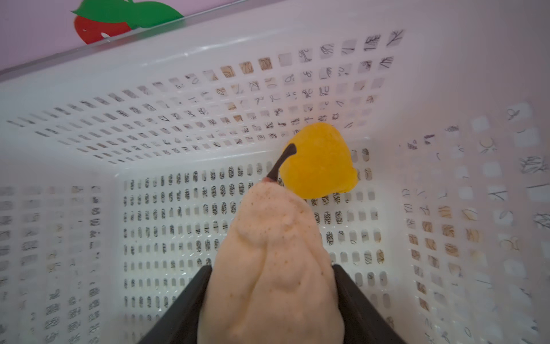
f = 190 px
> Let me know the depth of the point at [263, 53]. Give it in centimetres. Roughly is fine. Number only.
10
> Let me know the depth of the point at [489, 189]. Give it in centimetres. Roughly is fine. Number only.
9
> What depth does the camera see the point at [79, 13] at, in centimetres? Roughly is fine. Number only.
23
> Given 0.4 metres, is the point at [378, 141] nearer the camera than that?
yes
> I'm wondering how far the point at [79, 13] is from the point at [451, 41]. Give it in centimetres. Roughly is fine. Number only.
36
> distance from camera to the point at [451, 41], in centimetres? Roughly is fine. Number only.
8
